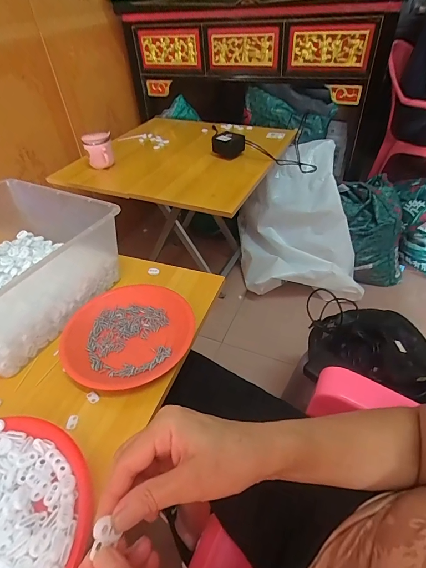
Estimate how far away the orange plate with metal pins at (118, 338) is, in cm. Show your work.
Endpoints: (60, 337), (193, 337)
Physical size: about 20.8 cm
Size in the image = 193 - 60 = 133 px
Focal length: about 330 px
Distance from the camera = focal length * physical size / size in the image = 330 * 20.8 / 133 = 51.6 cm
